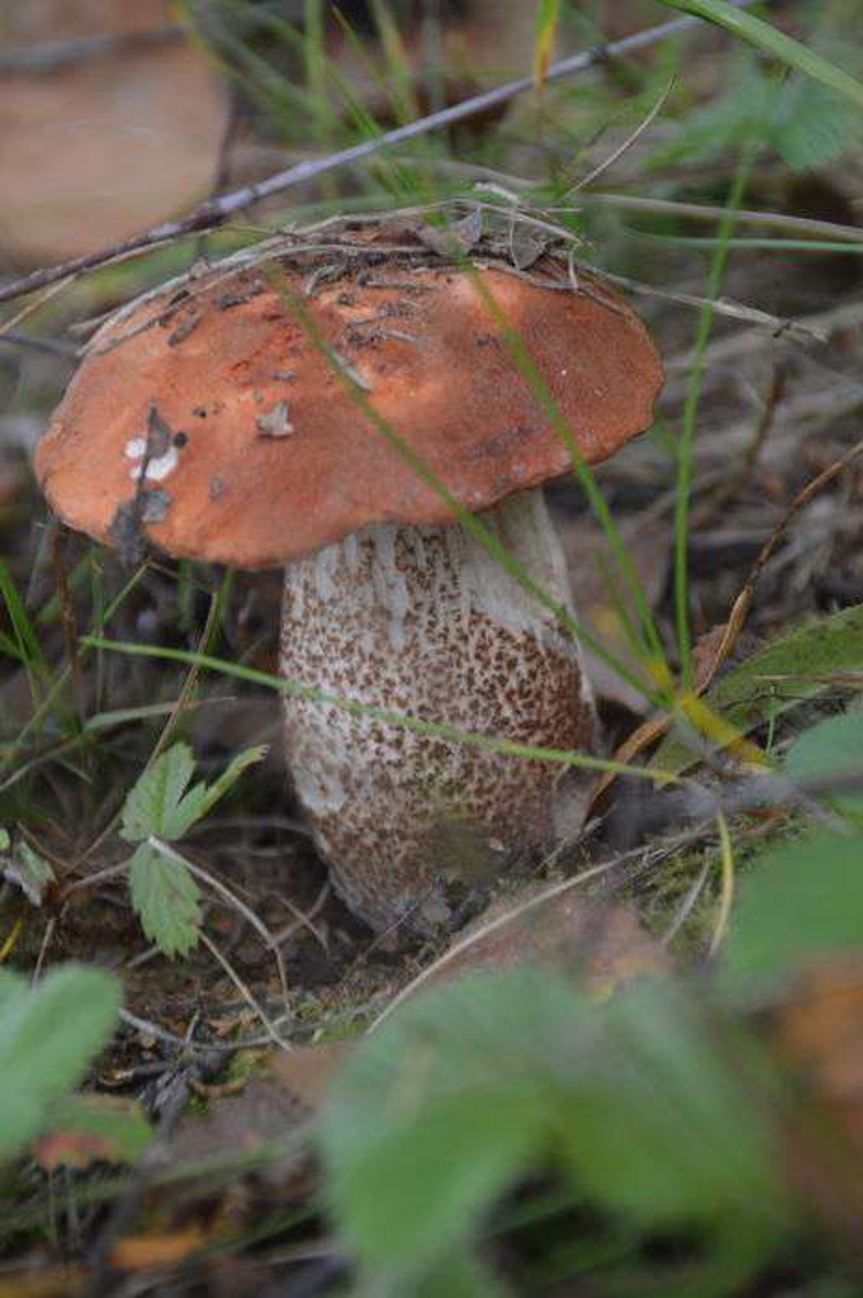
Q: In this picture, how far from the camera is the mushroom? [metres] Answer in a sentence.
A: I'd say 0.319 m.
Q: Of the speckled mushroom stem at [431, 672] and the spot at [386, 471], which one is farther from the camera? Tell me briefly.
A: Probably the speckled mushroom stem at [431, 672].
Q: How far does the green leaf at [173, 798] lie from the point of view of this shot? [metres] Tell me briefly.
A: About 0.305 m from the camera.
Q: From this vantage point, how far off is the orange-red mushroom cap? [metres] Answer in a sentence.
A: That's 0.284 m.
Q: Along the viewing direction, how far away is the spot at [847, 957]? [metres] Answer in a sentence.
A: The depth is 0.207 m.
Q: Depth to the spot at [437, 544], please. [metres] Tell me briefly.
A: Approximately 0.320 m.
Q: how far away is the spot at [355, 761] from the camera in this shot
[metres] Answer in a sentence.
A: I'd say 0.333 m.
